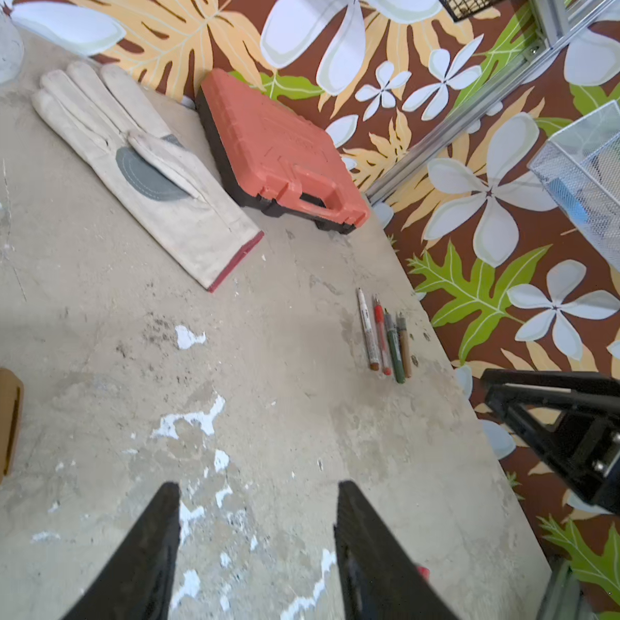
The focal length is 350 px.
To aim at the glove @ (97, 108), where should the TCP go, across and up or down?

Roughly 0.158m to the left and 0.096m up.

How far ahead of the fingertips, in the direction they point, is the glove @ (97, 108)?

0.325m.

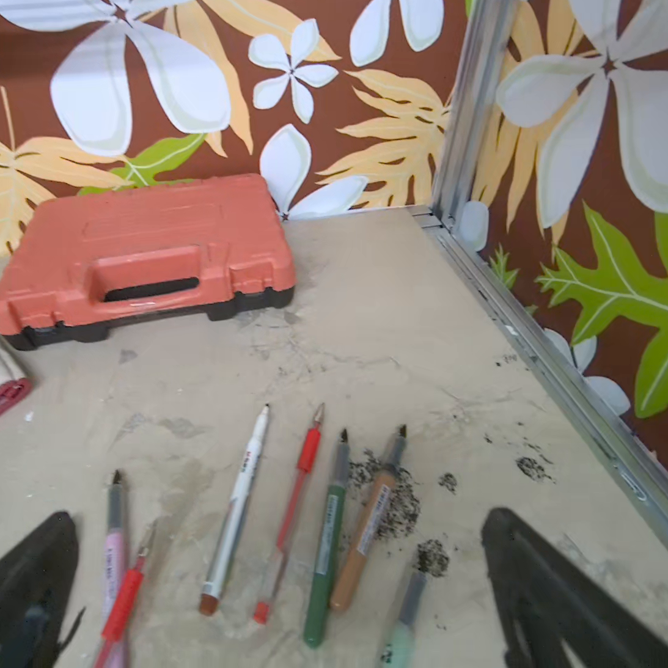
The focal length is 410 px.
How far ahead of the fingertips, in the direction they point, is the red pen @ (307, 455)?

0.149m.

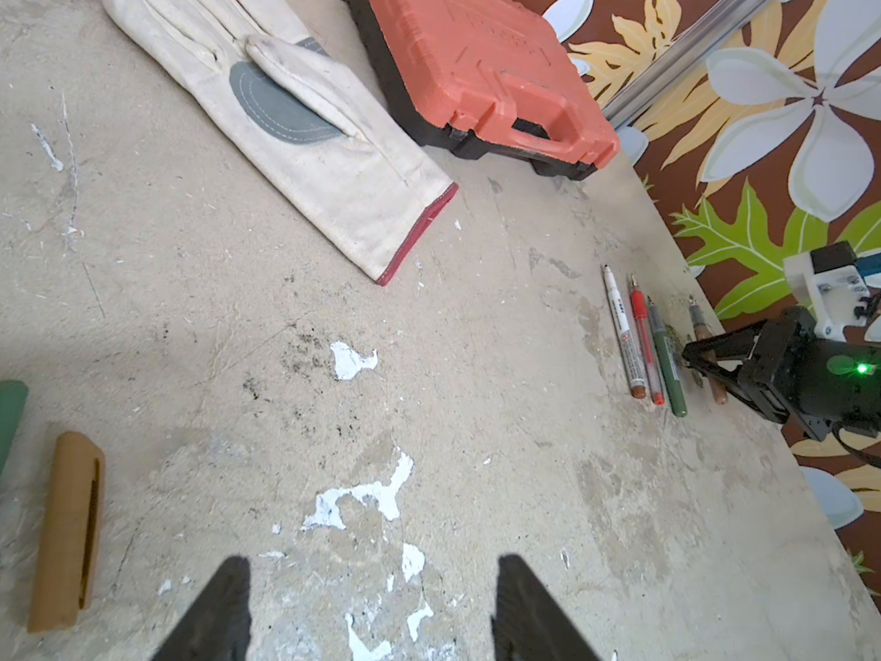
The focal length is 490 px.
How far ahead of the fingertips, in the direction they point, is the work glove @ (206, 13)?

0.290m.

